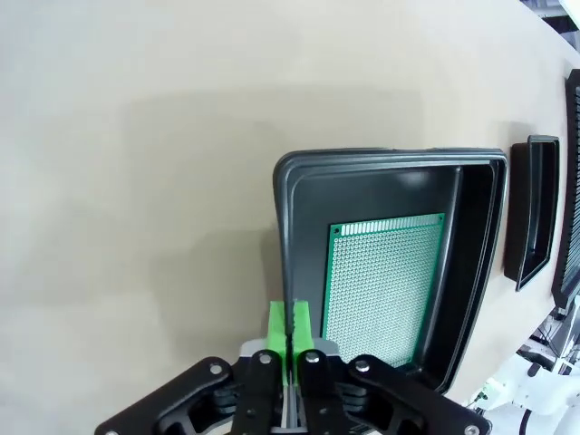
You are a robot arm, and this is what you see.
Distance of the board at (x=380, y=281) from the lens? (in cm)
About 17.0 cm.
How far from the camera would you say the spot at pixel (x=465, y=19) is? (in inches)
About 9.5 in.
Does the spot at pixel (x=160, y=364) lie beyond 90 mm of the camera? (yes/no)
Yes.
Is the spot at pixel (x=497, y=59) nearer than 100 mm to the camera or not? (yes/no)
No.
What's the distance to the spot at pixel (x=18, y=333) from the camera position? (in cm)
About 13.2 cm.
